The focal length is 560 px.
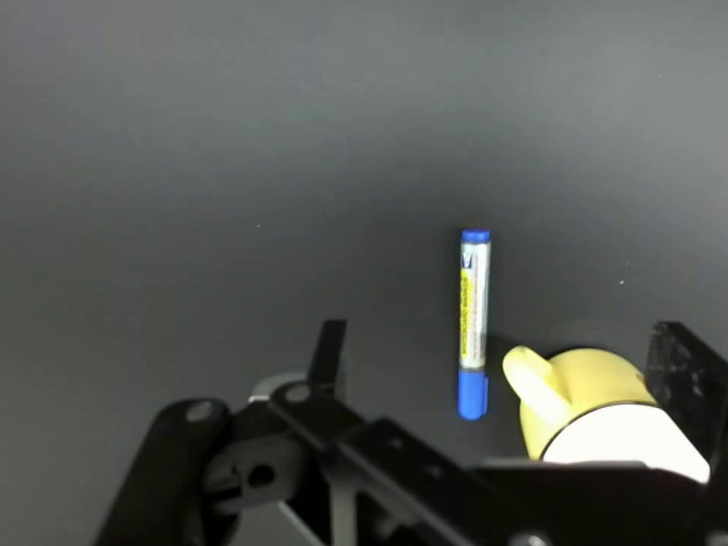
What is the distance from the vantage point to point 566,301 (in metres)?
0.357

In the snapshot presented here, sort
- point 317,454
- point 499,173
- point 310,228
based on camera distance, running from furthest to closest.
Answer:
1. point 310,228
2. point 499,173
3. point 317,454

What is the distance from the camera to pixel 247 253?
14.71 inches

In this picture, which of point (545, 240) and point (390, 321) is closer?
point (545, 240)

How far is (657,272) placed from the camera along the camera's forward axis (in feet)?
1.134

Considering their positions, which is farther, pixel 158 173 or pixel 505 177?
pixel 158 173

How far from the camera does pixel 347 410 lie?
111 mm

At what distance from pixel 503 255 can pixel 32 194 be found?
311 millimetres

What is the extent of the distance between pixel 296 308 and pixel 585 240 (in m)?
0.194

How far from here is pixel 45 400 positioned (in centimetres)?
42.3

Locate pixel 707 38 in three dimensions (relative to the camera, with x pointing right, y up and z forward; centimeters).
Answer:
(19.5, 13.4, 30.7)

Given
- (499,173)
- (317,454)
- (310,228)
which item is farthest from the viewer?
(310,228)

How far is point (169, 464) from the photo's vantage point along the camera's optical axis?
0.312ft

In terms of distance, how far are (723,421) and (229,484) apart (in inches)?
4.29

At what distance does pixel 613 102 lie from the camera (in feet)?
1.056

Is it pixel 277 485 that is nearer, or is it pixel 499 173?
pixel 277 485

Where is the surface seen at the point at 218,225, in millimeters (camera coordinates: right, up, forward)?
(-94, 31, 371)

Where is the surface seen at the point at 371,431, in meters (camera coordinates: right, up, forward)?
(0.001, -0.027, 0.095)

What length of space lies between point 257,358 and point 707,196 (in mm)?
311

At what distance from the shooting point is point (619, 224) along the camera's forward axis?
0.340 metres

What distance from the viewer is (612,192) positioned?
33.6cm

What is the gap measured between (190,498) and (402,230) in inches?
11.09

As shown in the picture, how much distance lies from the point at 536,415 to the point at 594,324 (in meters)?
0.080
